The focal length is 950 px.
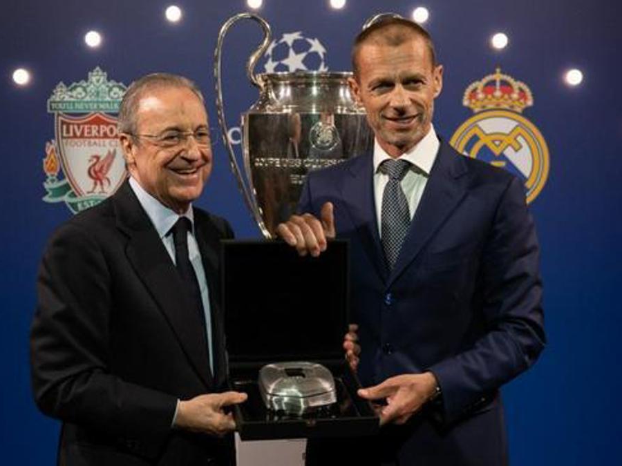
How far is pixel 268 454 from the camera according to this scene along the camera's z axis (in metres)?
2.23

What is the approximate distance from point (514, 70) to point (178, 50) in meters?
1.04

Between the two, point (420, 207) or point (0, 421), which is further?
point (0, 421)

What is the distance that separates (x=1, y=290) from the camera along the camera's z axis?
2954 millimetres

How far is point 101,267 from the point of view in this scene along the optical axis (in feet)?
5.45

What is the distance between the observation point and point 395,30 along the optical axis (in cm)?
175

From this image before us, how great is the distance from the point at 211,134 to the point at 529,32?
1031 millimetres

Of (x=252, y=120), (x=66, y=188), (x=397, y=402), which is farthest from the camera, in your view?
(x=66, y=188)

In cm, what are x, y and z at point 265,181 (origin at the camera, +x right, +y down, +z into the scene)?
(-11, -12, 228)

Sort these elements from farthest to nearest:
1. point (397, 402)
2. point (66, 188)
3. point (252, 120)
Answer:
point (66, 188) > point (252, 120) > point (397, 402)

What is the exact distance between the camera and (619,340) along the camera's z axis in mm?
3052

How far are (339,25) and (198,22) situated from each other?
43 centimetres

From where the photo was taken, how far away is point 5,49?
9.45 feet

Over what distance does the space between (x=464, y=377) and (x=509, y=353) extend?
0.32 ft

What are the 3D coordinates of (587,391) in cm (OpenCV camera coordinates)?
(88, 51, 307)

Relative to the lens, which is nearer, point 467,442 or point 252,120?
point 467,442

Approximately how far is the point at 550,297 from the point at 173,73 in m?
1.37

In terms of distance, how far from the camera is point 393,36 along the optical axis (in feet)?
5.75

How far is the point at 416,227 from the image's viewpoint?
1.70 metres

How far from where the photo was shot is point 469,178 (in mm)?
1752

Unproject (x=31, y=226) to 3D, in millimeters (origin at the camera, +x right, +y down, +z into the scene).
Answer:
(-863, -19, 2927)

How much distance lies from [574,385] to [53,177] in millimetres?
1764
